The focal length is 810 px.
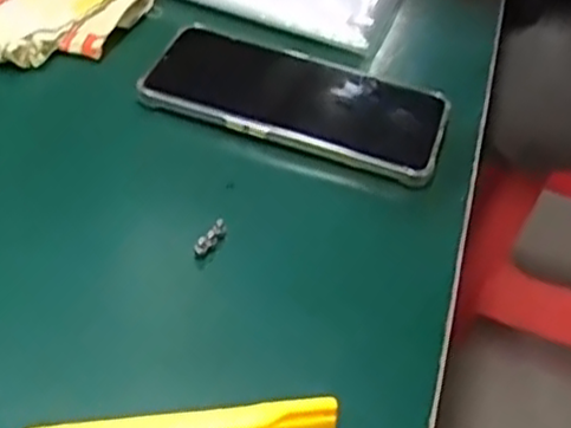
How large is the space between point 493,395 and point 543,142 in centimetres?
46.0

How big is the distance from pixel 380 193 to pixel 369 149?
0.02 m

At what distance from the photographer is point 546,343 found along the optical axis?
125.1 centimetres

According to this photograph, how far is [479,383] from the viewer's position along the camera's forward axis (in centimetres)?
129.6

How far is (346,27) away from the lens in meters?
0.53

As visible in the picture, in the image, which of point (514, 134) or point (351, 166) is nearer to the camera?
point (351, 166)

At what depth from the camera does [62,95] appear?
18.16 inches

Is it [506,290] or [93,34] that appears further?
[506,290]

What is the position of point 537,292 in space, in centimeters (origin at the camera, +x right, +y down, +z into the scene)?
(37.3, 11.7, 122.0)

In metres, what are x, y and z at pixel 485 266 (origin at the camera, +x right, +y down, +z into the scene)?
(0.294, 0.078, 1.209)

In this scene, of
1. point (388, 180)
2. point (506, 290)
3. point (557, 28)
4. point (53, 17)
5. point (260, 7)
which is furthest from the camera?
point (506, 290)

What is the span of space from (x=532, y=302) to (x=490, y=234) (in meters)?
0.14

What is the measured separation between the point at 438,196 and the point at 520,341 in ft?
2.90

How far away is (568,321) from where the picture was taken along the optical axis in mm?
1232

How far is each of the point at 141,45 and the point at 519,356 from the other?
94.5 cm

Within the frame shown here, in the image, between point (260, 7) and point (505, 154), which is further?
point (505, 154)

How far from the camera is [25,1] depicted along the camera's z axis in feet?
1.58

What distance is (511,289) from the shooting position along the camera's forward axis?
1.22 metres

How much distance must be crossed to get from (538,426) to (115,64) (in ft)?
3.47

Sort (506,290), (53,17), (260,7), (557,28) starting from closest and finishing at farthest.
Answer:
(53,17)
(260,7)
(557,28)
(506,290)

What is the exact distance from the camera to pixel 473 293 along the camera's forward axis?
123.8cm

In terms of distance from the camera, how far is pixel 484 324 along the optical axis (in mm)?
1258

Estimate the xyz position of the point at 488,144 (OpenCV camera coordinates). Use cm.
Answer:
(25.8, -8.8, 104.2)
